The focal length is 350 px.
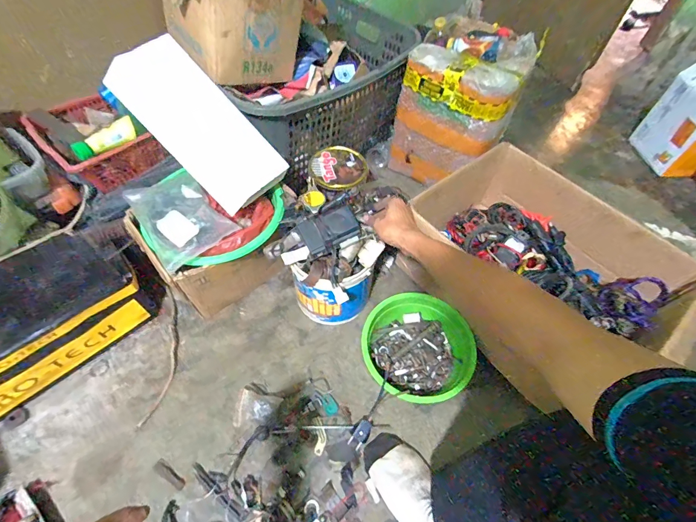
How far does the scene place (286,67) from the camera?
0.787 metres

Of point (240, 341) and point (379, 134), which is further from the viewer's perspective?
point (379, 134)

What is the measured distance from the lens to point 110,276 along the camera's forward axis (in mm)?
724

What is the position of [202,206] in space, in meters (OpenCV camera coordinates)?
(-0.284, -0.107, 0.678)

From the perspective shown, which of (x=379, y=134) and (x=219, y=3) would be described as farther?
(x=379, y=134)

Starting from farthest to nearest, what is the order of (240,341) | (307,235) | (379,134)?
(379,134)
(240,341)
(307,235)

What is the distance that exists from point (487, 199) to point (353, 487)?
2.495 ft

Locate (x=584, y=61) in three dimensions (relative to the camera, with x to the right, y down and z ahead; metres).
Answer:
(0.945, -0.795, 1.386)

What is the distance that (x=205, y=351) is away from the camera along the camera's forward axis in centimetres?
75.6

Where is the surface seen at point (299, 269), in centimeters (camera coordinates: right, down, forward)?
(-9.3, 1.7, 66.4)

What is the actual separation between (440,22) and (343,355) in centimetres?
87.3

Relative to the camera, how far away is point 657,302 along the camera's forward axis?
74.8cm

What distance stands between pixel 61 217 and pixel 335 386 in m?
0.625

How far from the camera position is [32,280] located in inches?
25.16

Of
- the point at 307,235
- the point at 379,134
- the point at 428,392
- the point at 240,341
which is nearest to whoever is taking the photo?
the point at 307,235

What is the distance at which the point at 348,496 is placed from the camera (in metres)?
0.620

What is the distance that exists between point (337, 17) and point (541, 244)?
88.7 centimetres

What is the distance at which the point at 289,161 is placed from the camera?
817mm

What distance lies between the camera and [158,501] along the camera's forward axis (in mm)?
609

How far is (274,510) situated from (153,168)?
69.9 centimetres

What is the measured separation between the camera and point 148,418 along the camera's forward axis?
680 mm

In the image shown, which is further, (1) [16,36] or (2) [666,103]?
(2) [666,103]

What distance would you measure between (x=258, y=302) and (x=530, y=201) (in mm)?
721
